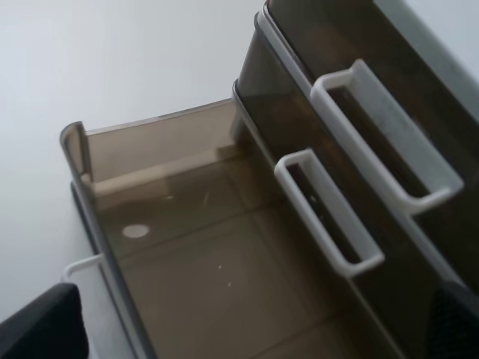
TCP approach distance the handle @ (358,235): 185 mm.
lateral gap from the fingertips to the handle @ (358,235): Right 82 mm.
